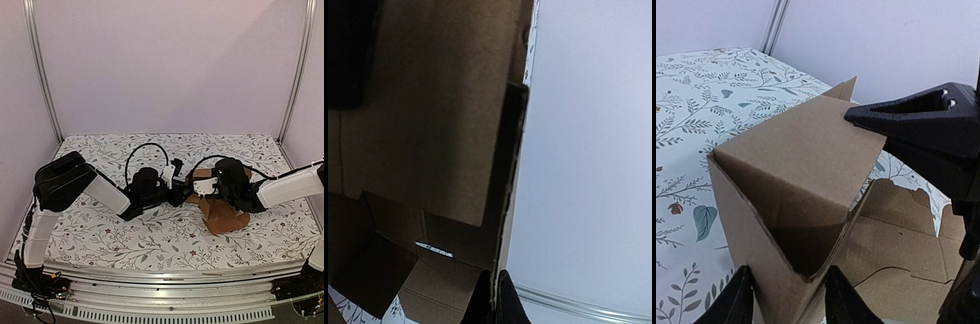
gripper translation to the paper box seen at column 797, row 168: right by 0.003 metres, then up by 0.049 metres, then forward by 0.011 metres
